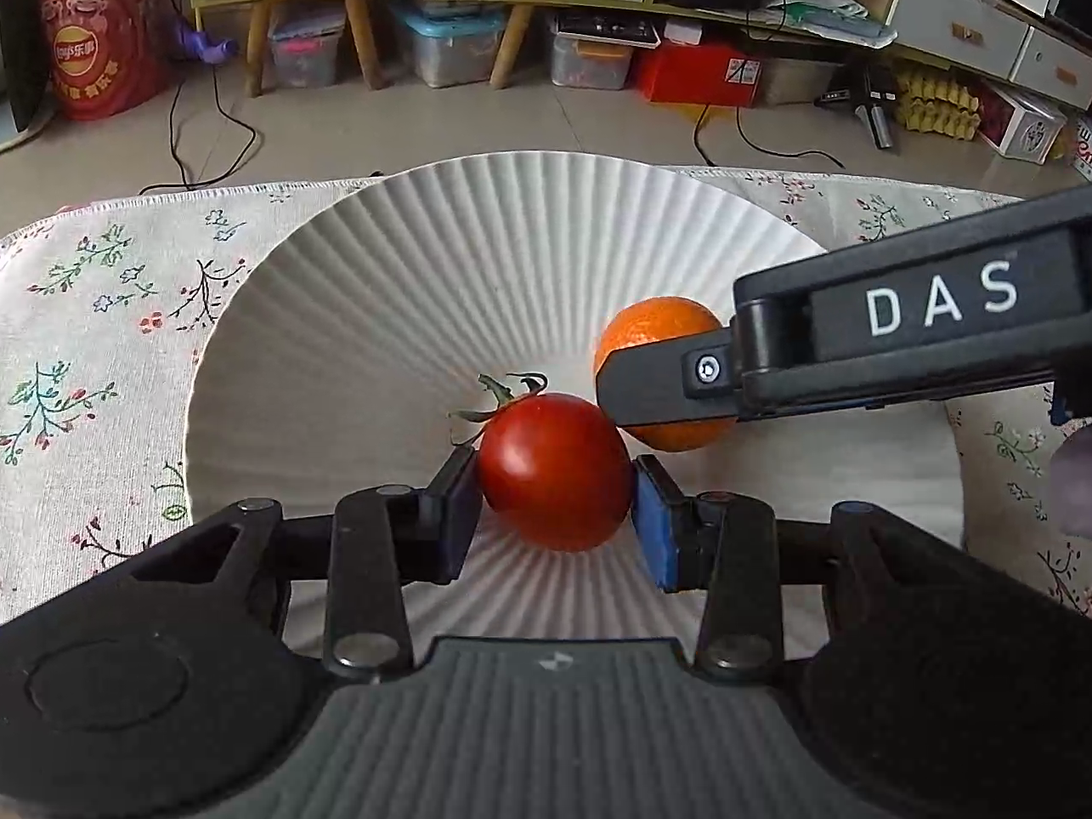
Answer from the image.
**Identify the one closer to the camera: the white ribbed ceramic plate near column 448, row 273 or the red tomato near column 552, row 457. Answer in JSON.**
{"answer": "red tomato"}

**How wide does the hand have to open to take the red tomato near column 552, row 457, in mm? Answer in JSON.**
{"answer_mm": 38}

**How much is the distance from the red tomato near column 552, row 457 to the white ribbed ceramic plate near column 448, row 273, in mm? Answer in JSON.**
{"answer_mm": 89}

